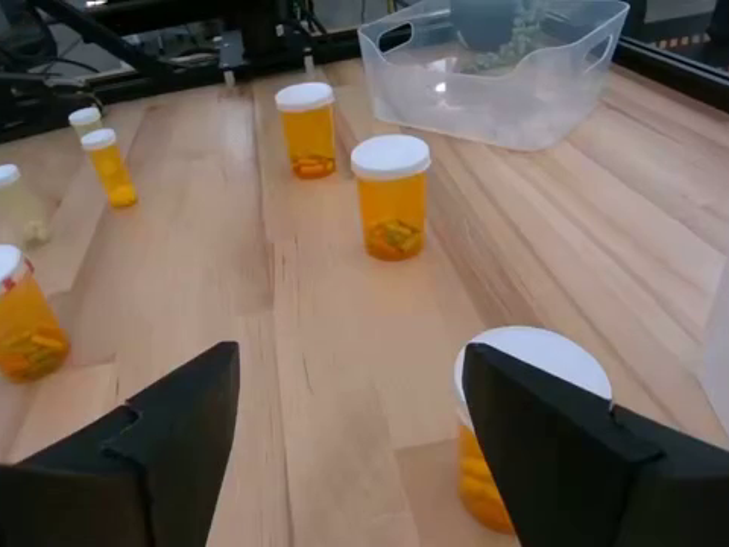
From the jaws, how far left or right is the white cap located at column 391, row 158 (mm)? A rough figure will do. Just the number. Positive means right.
+33
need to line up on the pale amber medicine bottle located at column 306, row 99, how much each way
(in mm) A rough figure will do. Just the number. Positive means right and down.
-16, -52
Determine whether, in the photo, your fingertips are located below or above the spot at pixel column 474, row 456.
above
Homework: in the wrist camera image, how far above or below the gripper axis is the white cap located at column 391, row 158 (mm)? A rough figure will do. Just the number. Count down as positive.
-21
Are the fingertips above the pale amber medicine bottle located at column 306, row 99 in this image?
no
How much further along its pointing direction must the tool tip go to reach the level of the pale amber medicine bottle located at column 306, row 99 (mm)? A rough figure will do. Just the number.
301
